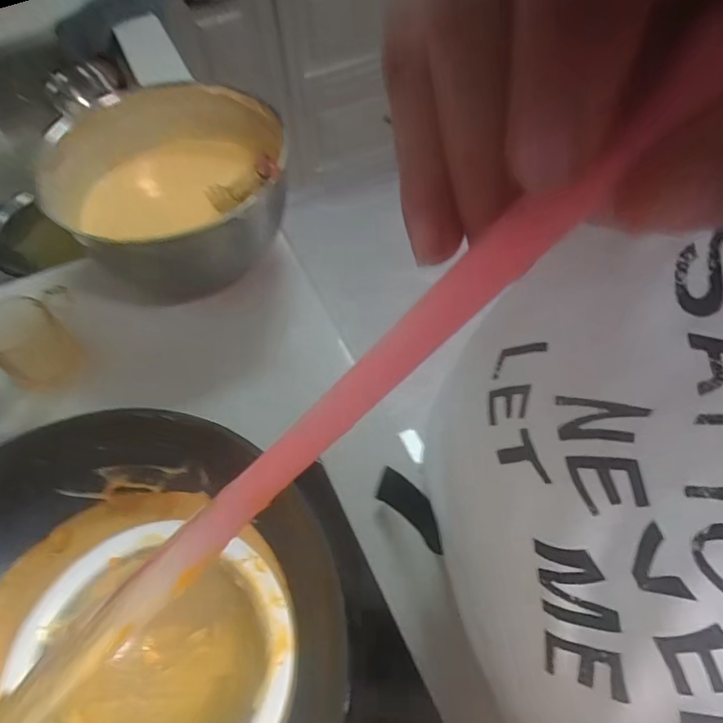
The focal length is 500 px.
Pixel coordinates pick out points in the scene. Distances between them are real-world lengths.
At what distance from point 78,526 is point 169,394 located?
0.721ft

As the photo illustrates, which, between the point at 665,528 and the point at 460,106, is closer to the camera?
the point at 460,106

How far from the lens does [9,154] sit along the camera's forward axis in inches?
43.76

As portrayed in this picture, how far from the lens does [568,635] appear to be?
20.2 cm

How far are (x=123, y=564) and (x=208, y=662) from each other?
0.073 metres

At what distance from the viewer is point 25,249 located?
35.04 inches

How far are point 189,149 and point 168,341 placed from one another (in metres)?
0.239

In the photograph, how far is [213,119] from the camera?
597 millimetres

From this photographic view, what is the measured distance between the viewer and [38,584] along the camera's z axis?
38.5 cm

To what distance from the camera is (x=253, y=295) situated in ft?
2.015

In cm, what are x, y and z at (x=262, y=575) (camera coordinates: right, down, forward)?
(-5.2, 11.3, 26.4)

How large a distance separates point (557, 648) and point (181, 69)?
42.95 inches

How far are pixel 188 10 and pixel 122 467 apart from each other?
3.793ft

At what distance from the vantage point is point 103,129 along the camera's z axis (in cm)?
56.5

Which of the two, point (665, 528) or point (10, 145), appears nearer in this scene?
point (665, 528)

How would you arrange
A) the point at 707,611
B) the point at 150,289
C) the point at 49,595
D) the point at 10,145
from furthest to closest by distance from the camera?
1. the point at 10,145
2. the point at 150,289
3. the point at 49,595
4. the point at 707,611

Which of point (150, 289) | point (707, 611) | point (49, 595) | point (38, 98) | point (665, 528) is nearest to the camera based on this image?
point (707, 611)

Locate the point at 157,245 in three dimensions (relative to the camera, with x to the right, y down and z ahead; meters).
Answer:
(-0.195, -0.110, 0.475)

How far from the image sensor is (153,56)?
37.25 inches

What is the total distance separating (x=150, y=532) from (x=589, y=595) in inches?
8.68

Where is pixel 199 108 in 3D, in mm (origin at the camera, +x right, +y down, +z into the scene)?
(-192, -300, 590)

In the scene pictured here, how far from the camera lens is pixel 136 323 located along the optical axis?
0.603 meters

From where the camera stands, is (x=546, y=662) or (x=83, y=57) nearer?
(x=546, y=662)
